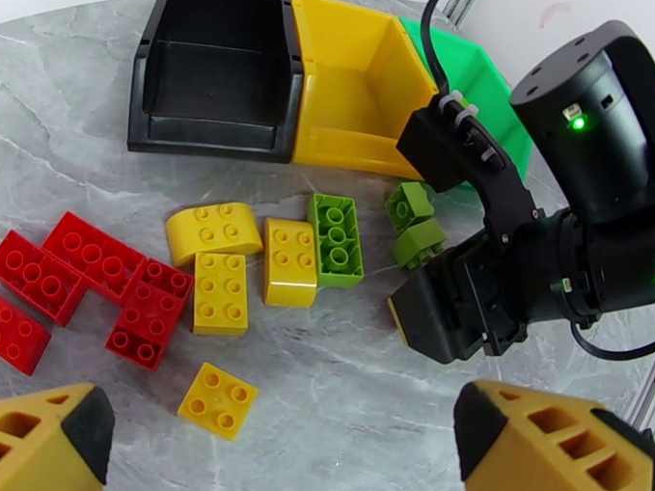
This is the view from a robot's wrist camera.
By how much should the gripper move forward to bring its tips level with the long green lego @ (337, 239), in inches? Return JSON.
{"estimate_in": 7.4}
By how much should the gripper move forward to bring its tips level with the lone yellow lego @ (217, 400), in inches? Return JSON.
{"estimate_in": 2.5}
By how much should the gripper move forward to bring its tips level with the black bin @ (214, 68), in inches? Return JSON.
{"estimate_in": 13.2}
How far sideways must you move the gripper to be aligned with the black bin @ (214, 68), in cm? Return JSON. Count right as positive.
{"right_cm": -6.9}
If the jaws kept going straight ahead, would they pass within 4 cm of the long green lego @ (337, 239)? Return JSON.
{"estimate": false}
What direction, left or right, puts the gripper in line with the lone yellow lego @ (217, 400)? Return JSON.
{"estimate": "left"}
